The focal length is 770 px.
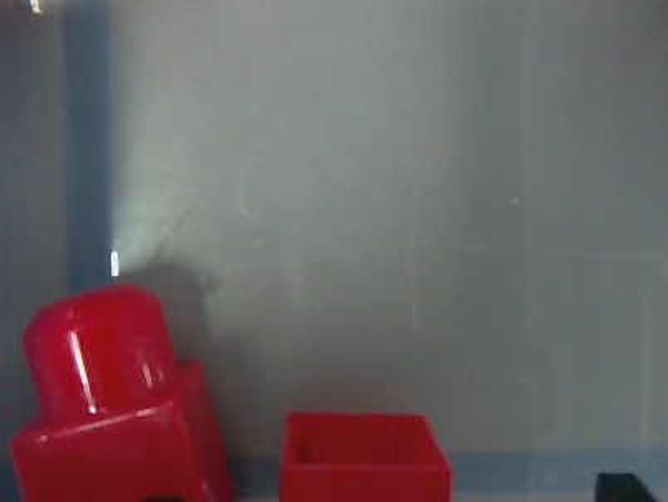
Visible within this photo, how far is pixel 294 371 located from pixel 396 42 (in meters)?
0.078

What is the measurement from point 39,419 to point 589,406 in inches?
4.74

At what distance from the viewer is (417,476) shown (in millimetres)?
140

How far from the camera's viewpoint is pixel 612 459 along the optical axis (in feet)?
0.600

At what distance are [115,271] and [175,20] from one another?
0.188ft

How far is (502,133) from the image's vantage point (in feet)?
0.575

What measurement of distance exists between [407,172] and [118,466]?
87 mm

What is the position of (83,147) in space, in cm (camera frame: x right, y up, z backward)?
(-5.5, 2.3, -16.9)

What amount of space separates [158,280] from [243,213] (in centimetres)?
2.4

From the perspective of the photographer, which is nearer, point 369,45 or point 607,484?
point 607,484

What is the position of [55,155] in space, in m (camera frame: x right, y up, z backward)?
(-0.062, 0.021, -0.169)

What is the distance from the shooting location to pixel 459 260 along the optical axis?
17.7cm

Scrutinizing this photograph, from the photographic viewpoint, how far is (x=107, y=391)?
143 millimetres

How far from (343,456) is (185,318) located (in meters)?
0.047

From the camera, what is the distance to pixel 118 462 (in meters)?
0.142

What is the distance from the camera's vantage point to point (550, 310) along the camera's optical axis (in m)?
0.179

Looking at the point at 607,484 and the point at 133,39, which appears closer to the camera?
the point at 607,484

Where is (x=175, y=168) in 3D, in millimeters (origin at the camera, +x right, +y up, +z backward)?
(-35, 18, -171)

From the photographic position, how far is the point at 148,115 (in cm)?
17.0

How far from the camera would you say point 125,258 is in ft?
0.564

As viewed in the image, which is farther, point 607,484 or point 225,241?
point 225,241
